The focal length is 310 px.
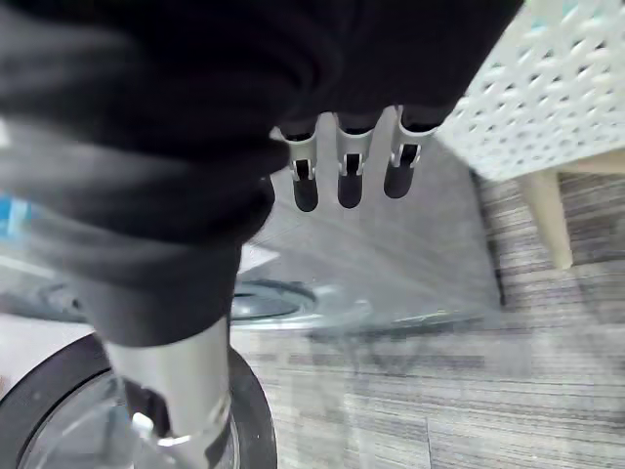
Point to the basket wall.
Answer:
(548,88)

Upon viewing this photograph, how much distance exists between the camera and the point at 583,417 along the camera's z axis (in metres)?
0.473

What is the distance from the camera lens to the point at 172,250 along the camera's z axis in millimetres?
58

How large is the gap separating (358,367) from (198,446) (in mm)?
767

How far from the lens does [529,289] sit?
0.547 m

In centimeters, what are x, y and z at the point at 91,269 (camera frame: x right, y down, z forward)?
(-3.8, 0.4, 5.6)

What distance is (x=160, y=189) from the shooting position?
0.170 feet

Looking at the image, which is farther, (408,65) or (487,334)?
(487,334)

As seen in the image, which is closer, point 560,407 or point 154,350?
point 154,350

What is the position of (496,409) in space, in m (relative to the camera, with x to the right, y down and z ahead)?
(0.362, 0.292, 0.564)

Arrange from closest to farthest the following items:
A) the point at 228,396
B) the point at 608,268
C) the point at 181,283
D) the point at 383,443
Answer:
the point at 181,283, the point at 228,396, the point at 608,268, the point at 383,443

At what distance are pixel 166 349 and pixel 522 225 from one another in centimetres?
67.3

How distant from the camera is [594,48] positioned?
6.13 inches

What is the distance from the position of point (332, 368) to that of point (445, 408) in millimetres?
294

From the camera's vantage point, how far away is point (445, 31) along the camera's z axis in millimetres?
64

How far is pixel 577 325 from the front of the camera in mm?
491

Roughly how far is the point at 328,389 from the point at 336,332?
0.161m

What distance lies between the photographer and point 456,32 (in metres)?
0.065
